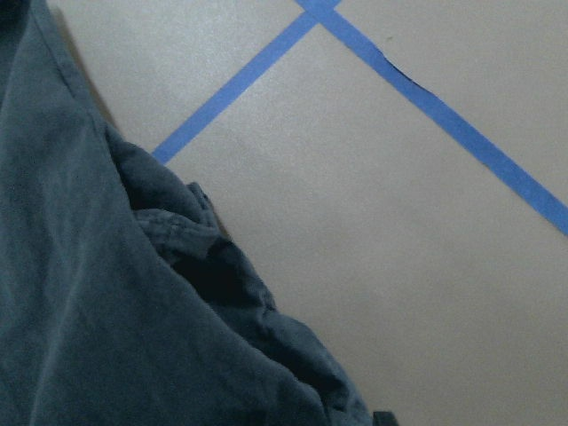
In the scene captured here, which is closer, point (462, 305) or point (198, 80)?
point (462, 305)

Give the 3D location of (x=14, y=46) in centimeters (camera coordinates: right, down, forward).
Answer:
(-14.5, -8.9, 21.9)

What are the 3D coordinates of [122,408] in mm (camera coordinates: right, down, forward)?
(-64, 77, 160)

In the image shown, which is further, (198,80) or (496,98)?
(198,80)

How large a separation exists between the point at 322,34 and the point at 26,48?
0.491 ft

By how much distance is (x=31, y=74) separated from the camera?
20.1 cm

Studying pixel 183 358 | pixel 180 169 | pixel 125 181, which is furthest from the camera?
pixel 180 169

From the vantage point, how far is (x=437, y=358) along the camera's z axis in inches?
6.64

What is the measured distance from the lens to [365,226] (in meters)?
0.18

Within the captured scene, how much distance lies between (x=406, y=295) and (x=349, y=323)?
0.03 m

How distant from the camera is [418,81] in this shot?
19.4cm

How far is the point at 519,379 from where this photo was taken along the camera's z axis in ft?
0.53

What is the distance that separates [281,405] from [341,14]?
18.4cm

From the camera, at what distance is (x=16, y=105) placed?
0.20 metres

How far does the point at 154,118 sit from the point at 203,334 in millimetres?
115

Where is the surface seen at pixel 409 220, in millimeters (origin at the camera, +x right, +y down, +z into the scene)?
(55, 4, 182)

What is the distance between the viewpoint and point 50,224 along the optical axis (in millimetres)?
187

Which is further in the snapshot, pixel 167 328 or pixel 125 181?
pixel 125 181

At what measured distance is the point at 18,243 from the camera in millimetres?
191

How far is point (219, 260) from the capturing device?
180mm

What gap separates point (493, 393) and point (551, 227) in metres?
0.07

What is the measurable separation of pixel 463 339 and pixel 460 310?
0.039ft

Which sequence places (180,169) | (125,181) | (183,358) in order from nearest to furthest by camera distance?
(183,358) < (125,181) < (180,169)
